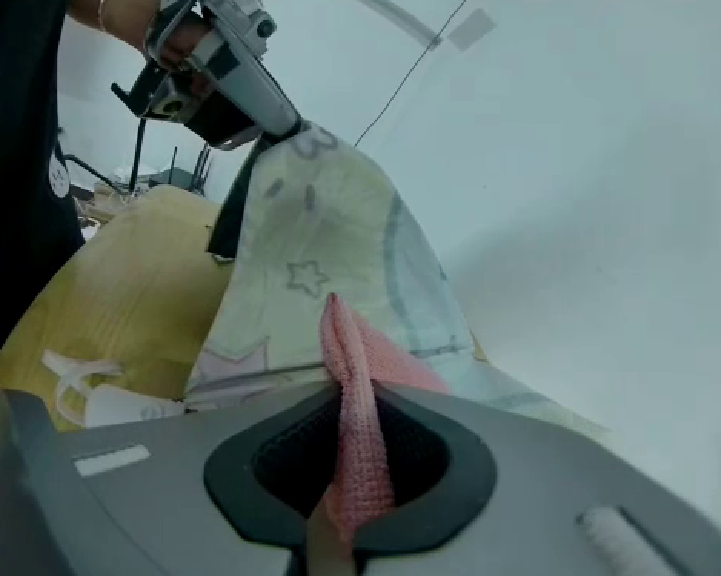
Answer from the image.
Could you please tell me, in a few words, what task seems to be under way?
Handling or folding fabric
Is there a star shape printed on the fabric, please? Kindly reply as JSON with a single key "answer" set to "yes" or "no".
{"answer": "yes"}
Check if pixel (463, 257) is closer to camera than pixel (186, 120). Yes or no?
No
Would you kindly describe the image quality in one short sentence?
The image is somewhat soft and blurry, with a cool tint.
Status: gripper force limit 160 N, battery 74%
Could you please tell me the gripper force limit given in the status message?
160 N
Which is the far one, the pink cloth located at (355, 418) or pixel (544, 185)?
pixel (544, 185)
